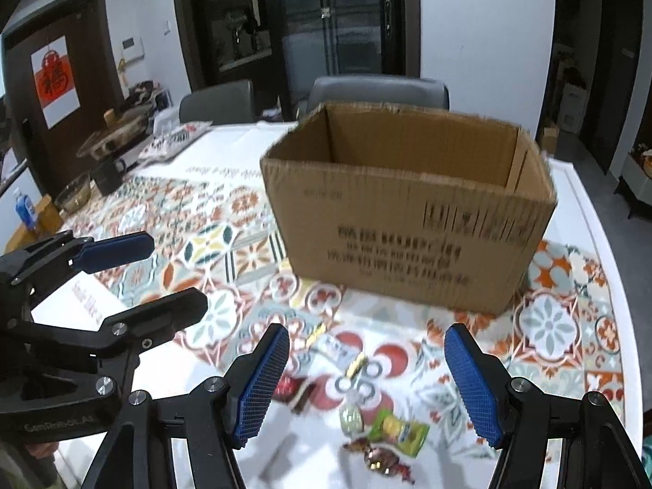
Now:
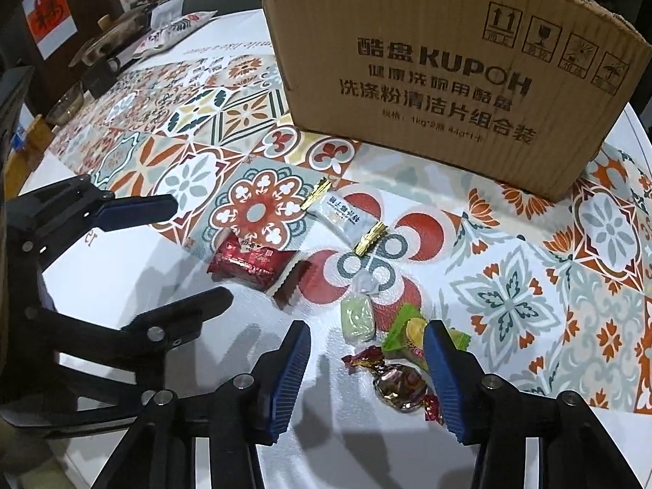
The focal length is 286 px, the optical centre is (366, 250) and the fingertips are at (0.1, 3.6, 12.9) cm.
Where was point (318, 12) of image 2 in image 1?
[307, 205]
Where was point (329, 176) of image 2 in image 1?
[324, 319]
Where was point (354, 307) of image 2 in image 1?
[348, 411]
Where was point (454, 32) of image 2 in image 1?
[403, 223]
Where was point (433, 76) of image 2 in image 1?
[392, 250]
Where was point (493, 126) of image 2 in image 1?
[439, 277]
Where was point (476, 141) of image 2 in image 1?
[428, 287]
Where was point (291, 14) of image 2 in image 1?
[287, 203]
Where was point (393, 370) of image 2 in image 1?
[376, 449]
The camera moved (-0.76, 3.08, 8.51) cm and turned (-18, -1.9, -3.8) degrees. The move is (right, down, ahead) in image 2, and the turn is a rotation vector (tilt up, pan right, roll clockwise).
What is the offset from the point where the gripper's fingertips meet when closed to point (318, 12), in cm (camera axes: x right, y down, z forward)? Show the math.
Same point in image 1: (307, 205)
Lens distortion: too large to triangulate
Depth ≈ 12.3 cm
Right of the camera ≈ -2.9 cm
Down from the camera ≈ -14.0 cm
From the fingertips = (right, down, depth) - fingertips = (-2.9, -14.0, 12.3) - (0.1, 3.6, 12.9) = (-3.0, -17.6, -0.6) cm
If I closed now, would that point be between the fingertips? no
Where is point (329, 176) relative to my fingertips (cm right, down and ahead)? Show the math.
Same point in image 1: (324, 319)
Lens distortion: too large to triangulate
Depth ≈ 20.9 cm
Right of the camera = (x - centre x) × depth / focal length = (329 - 366) × 20.9 / 286 = -2.7 cm
Down from the camera = (y - centre y) × depth / focal length = (176 - 250) × 20.9 / 286 = -5.4 cm
From the fingertips = (right, down, depth) - fingertips = (-2.7, -5.4, 20.9) - (0.1, 3.6, 12.9) = (-2.8, -9.0, 8.0) cm
If I closed now, would that point be between the fingertips? no
